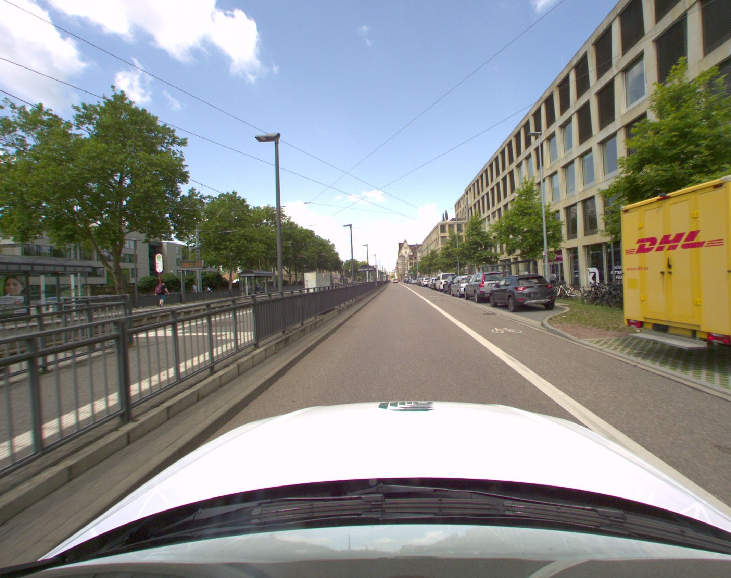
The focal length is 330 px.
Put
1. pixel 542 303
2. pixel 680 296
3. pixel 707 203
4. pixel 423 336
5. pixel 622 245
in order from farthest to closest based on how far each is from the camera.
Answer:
1. pixel 542 303
2. pixel 423 336
3. pixel 622 245
4. pixel 680 296
5. pixel 707 203

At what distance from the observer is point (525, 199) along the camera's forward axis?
21606 millimetres

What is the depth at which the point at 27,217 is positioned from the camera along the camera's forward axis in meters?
26.4

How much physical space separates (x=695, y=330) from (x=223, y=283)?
77040 millimetres

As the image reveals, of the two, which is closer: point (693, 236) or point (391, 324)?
point (693, 236)

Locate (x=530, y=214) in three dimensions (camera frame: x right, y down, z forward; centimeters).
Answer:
(1145, -506, 2174)

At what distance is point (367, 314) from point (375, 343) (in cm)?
671

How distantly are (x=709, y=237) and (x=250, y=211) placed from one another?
196 ft

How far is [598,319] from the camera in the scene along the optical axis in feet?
31.0

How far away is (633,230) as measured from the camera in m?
5.76

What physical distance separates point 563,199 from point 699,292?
28.4 meters

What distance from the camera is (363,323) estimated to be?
10.9m

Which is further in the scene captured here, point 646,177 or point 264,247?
point 264,247

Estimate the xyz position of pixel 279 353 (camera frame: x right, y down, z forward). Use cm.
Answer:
(-151, 113, 622)

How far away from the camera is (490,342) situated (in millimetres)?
7150

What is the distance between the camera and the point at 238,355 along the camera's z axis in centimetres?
526

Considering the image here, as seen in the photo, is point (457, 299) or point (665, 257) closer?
point (665, 257)

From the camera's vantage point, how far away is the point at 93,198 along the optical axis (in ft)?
93.8

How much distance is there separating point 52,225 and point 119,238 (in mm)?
4264

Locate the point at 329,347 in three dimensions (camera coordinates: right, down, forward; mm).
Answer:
(-722, 1209, 7192)

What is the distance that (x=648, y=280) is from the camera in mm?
5423

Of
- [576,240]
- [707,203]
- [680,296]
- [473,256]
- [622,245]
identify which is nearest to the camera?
[707,203]

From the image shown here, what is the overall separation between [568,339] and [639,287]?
1957 mm
